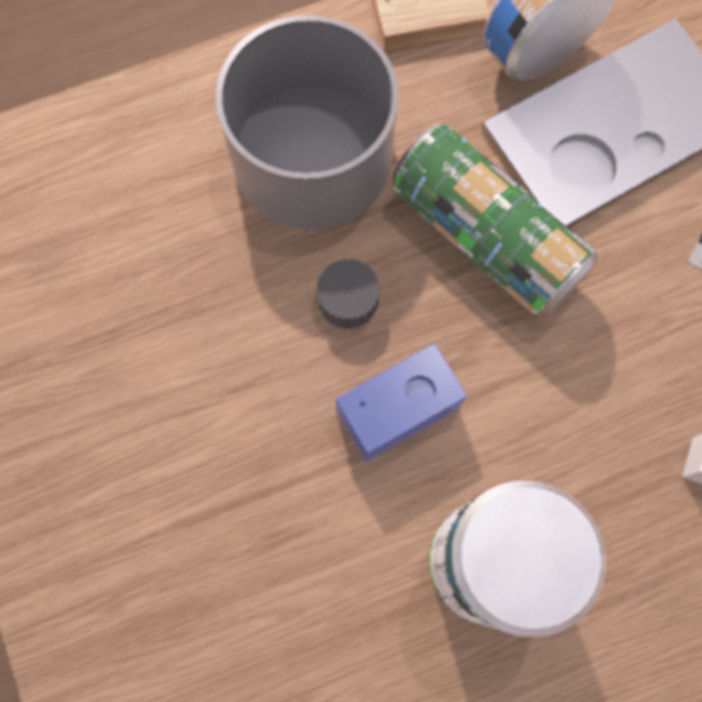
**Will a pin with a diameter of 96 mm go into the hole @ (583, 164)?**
nope

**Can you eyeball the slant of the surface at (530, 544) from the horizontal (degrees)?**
0

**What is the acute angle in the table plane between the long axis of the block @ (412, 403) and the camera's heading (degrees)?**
59

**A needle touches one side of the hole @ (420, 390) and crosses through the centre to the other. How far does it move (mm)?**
19

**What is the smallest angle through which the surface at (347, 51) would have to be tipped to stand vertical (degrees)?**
0

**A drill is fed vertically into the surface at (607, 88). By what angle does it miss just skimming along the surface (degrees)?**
90

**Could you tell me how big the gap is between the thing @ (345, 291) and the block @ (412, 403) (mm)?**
41

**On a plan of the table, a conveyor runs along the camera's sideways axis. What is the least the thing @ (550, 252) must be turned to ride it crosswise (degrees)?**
47

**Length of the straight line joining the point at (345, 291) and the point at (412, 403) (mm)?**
86

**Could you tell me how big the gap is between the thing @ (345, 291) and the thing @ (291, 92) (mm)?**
33

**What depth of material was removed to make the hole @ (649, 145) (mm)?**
5

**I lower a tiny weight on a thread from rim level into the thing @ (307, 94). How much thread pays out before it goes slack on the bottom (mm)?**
64

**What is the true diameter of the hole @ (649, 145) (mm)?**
22

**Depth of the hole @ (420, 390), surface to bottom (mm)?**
5

